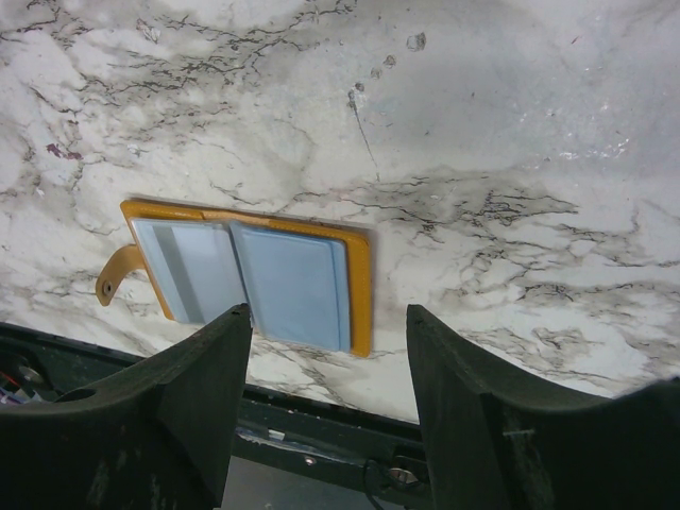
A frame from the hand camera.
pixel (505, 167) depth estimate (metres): 0.182
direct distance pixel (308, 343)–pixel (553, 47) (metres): 0.215
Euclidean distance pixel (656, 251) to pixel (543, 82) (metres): 0.096
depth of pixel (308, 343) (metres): 0.284
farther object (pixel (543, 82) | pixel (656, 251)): pixel (656, 251)
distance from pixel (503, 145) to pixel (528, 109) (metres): 0.017
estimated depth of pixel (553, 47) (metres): 0.150
